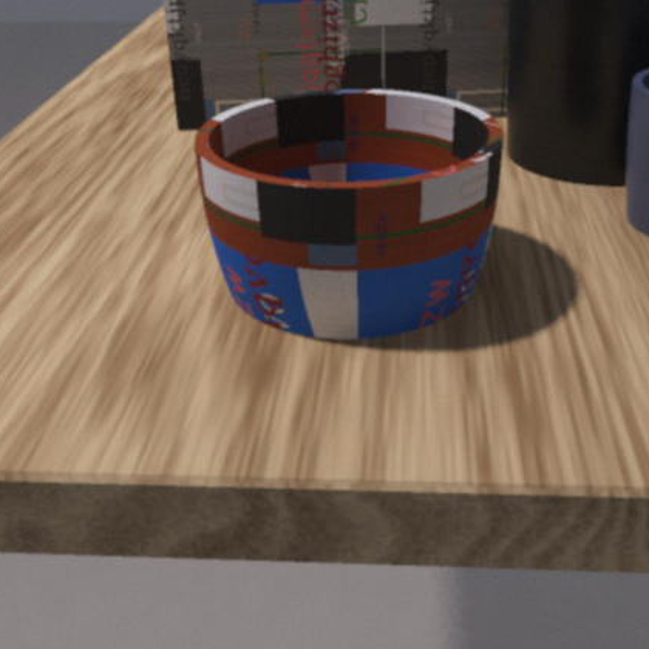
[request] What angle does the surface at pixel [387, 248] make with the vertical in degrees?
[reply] Approx. 4°.
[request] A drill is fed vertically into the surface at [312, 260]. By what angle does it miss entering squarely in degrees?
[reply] Approx. 84°.
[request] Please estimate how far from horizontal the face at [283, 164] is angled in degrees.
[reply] Approx. 84°.
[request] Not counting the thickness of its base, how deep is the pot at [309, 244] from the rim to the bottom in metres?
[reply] Approx. 0.052 metres.
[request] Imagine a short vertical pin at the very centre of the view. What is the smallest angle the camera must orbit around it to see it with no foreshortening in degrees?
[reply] Approx. 30°.
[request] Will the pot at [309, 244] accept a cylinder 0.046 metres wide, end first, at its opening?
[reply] Yes.
